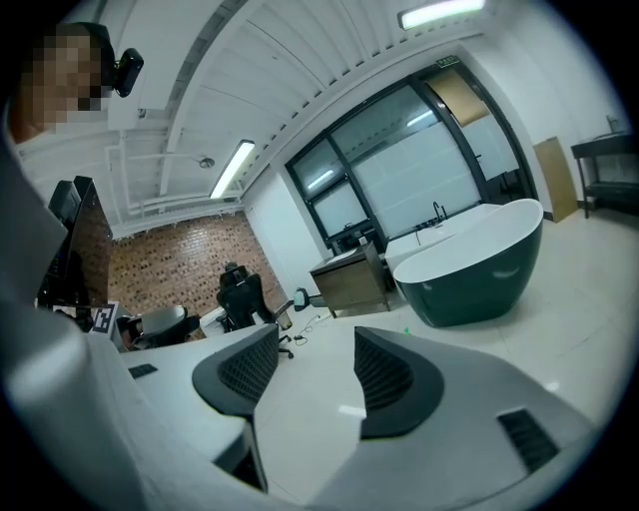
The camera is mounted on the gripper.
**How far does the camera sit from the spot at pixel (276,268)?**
320 cm

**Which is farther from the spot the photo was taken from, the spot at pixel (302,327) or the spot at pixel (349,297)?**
the spot at pixel (302,327)

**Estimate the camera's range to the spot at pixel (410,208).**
188 cm

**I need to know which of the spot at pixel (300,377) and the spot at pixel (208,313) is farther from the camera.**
the spot at pixel (208,313)

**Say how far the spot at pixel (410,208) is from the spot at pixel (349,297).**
151 cm

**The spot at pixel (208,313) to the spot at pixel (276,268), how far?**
161 cm

